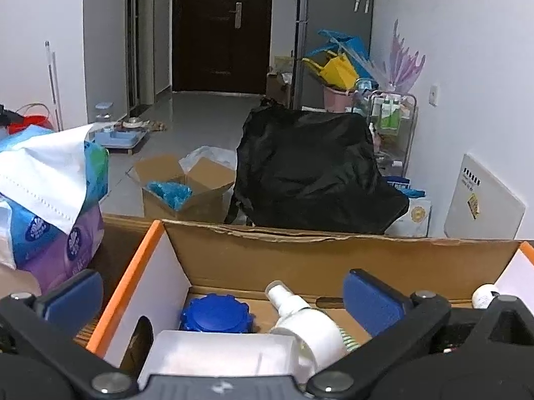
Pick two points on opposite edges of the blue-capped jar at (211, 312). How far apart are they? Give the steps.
True size ≈ 5.2 cm
Edge pixels: (182, 311), (252, 314)
Apparent size = √((252 − 182)² + (314 − 311)²) = 70 px
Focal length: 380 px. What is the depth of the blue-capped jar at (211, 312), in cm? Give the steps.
Depth = focal length × true size / apparent size = 380 × 5.2 / 70 = 28.2 cm
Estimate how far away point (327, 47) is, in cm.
241.0
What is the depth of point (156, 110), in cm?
363.9
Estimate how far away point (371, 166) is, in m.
1.244
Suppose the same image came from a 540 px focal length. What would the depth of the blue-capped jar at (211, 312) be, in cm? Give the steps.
Depth = focal length × true size / apparent size = 540 × 5.2 / 70 = 40.1 cm
